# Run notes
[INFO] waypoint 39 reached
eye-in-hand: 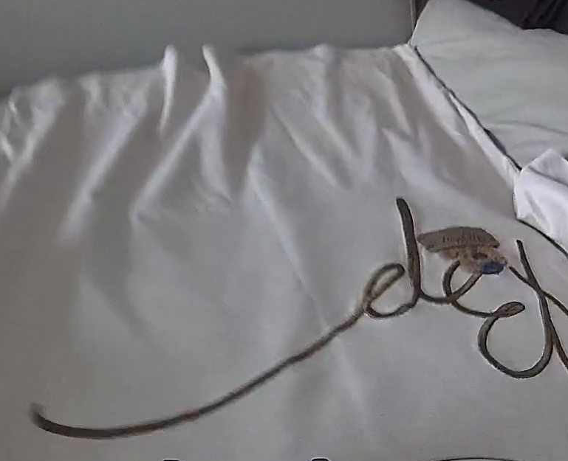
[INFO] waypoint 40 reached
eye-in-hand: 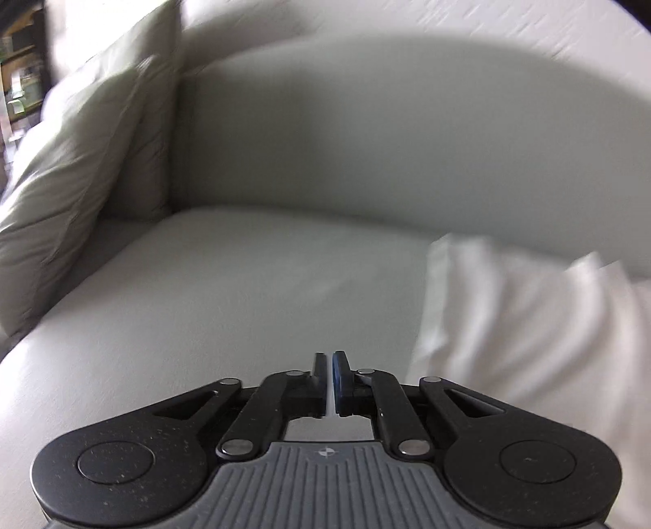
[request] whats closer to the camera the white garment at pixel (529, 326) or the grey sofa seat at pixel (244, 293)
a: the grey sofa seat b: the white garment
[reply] b
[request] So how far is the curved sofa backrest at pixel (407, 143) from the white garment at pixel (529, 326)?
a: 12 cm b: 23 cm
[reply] b
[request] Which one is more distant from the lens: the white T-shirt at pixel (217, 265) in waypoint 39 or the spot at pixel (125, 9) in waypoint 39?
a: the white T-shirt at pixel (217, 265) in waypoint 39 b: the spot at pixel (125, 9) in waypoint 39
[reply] b
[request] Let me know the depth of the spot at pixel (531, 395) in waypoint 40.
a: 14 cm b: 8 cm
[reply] a
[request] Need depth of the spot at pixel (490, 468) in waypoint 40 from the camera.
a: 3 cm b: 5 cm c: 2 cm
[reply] b
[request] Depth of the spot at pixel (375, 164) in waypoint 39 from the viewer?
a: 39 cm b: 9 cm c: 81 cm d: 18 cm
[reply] a
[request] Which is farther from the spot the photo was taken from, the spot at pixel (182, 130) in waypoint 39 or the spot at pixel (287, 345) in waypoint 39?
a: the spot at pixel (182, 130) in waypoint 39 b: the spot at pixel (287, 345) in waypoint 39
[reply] a
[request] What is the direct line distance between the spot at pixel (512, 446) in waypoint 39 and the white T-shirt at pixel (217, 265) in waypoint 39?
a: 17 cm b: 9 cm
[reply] a
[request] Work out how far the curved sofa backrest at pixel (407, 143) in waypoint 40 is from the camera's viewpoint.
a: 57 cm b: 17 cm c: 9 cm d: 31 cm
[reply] d
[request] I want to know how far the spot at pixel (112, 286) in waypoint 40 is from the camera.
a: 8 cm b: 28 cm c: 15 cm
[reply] b
